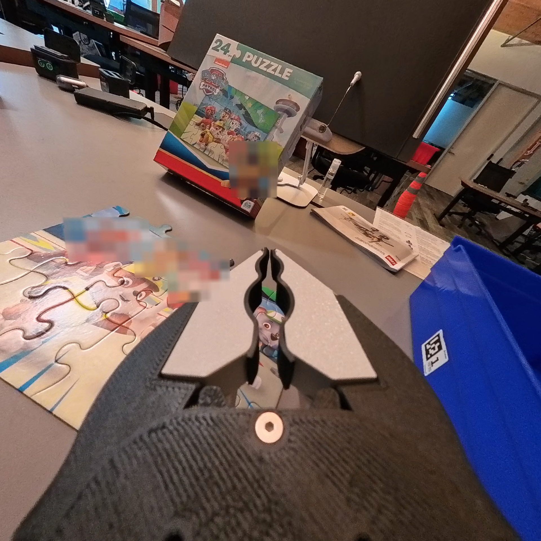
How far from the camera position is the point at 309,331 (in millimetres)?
78

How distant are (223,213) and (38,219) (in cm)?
20.5

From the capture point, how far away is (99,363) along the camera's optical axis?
152 millimetres

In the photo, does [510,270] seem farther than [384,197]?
No

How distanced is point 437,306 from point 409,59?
0.35 metres

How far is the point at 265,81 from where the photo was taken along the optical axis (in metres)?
0.33

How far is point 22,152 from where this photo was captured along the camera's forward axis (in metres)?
0.30

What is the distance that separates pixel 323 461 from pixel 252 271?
0.07 metres

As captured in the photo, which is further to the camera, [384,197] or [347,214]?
[384,197]

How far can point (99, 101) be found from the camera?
19.36 inches

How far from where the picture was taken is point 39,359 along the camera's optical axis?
0.14 m

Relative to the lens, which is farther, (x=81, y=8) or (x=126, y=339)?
(x=81, y=8)

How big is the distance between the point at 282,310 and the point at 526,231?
228.63 inches

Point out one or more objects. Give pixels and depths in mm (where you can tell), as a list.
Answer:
- printed booklet (366, 237): 439 mm
- puzzle box (240, 126): 333 mm
- jigsaw puzzle (58, 307): 169 mm
- blue bin (483, 336): 166 mm
- small clear spray bottle (328, 178)

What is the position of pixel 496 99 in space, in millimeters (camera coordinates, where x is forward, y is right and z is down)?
(4643, 4632, -3508)

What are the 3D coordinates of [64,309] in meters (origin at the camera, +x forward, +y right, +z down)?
(0.169, -0.154, 0.029)

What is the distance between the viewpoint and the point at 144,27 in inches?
92.80

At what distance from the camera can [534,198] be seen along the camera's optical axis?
4.28 metres
